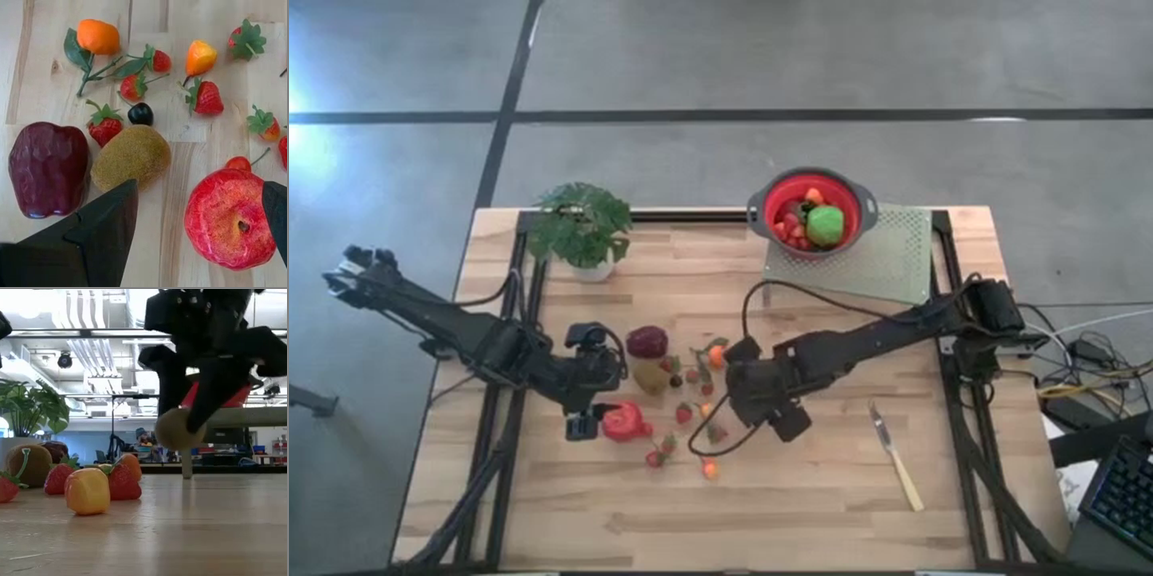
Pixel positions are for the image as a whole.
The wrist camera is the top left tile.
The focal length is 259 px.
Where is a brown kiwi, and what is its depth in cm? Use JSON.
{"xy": [132, 155], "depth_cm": 21.2}
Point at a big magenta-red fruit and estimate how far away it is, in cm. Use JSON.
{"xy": [230, 217], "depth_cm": 18.4}
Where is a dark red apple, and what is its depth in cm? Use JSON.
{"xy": [48, 166], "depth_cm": 20.7}
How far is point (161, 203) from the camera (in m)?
0.25
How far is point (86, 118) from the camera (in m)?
0.28
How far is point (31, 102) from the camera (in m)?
0.28
